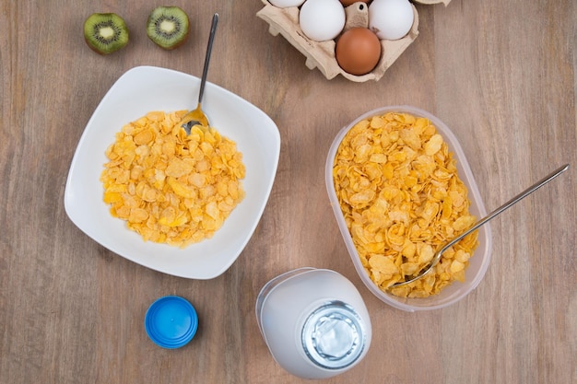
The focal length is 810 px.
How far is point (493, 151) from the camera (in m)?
0.833
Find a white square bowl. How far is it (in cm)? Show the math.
Location: (171, 98)
Edges: (68, 175), (276, 164)
Apparent size = sqrt((276 - 68)^2 + (175 - 164)^2) = 208 px
Actual size ≈ 19.8 cm
Depth = focal length * actual size / apparent size = 810 * 19.8 / 208 = 77.1 cm
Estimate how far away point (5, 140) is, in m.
0.803
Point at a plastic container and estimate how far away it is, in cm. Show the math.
Location: (475, 210)
Edges: (377, 109), (451, 304)
Apparent size = sqrt((451 - 377)^2 + (304 - 109)^2) = 209 px
Actual size ≈ 20.3 cm
Depth = focal length * actual size / apparent size = 810 * 20.3 / 209 = 78.7 cm
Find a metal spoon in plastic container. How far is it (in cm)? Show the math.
Location: (483, 221)
Edges: (389, 287), (568, 164)
Apparent size = sqrt((568 - 389)^2 + (287 - 164)^2) = 217 px
Actual size ≈ 20.5 cm
Depth = focal length * actual size / apparent size = 810 * 20.5 / 217 = 76.5 cm
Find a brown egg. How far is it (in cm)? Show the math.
Location: (358, 51)
Edges: (349, 73), (366, 29)
Apparent size = sqrt((366 - 349)^2 + (73 - 29)^2) = 47 px
Actual size ≈ 4.5 cm
Depth = focal length * actual size / apparent size = 810 * 4.5 / 47 = 77.6 cm
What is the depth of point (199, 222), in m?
0.774
